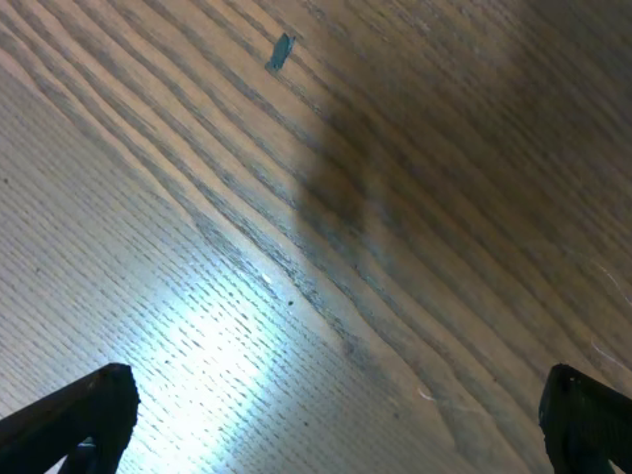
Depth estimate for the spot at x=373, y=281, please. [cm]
17.4 centimetres from the camera.
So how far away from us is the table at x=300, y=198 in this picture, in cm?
About 17.2 centimetres from the camera.
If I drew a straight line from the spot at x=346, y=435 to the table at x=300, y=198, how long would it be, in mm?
Just about 104 millimetres.
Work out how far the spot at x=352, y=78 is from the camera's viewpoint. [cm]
It's roughly 16.4 centimetres from the lens.
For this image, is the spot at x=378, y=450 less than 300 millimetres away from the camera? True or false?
True
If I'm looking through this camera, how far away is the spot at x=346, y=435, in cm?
18.4 centimetres, roughly.
